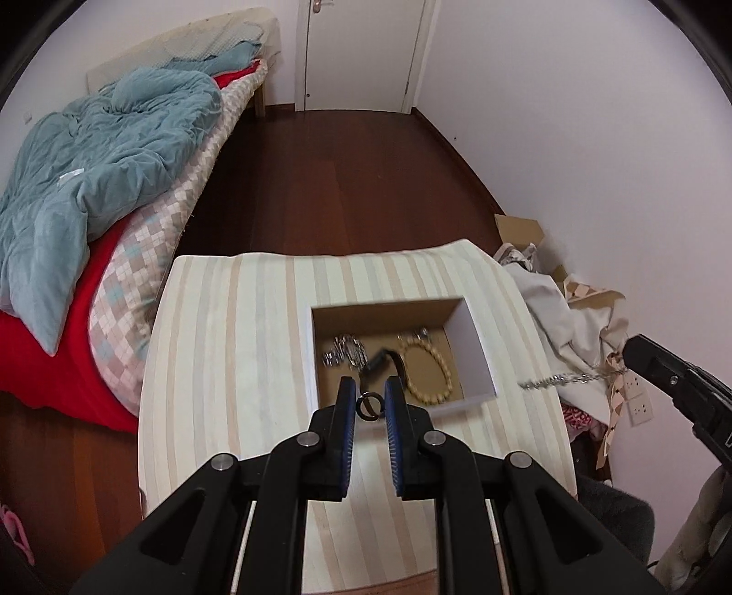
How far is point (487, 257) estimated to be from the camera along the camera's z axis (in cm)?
45.5

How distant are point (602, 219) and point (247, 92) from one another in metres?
1.518

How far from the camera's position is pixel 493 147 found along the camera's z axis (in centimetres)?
111.9

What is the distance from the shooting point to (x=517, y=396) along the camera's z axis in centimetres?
32.6

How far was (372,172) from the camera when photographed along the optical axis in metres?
1.317

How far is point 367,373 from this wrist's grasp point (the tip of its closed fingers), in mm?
172

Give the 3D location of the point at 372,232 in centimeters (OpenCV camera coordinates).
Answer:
(1.5, -30.9, 108.1)

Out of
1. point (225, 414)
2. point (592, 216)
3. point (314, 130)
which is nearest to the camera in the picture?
point (225, 414)

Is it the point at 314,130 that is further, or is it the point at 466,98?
the point at 314,130

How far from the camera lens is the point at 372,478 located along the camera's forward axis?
0.260 meters

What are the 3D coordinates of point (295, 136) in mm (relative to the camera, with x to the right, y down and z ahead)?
(-460, -1099, 1481)

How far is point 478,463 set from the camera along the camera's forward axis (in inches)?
2.80

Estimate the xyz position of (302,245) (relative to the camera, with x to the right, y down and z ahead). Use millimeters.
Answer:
(-243, -239, 994)

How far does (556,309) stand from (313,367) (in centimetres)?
70.8

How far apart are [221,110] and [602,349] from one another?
146.9cm

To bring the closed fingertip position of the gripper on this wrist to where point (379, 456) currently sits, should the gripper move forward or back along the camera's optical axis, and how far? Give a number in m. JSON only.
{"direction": "forward", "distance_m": 0.143}

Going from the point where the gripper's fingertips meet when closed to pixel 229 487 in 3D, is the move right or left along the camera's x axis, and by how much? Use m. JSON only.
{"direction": "left", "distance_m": 0.037}

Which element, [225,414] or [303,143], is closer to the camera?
[225,414]

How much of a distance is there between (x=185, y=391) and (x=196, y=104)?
78.7 cm

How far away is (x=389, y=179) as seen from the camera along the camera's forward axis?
1306 millimetres

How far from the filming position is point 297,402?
0.293 metres

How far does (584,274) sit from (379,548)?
3.229ft

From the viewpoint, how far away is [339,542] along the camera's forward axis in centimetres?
21.7

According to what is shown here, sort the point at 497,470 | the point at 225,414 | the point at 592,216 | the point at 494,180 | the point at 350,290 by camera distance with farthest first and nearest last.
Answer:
the point at 494,180 > the point at 592,216 > the point at 350,290 > the point at 225,414 > the point at 497,470

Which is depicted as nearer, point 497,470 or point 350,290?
point 497,470

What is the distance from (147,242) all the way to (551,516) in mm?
572

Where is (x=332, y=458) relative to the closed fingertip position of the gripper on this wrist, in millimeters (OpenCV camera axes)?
(-10, 9, -56)
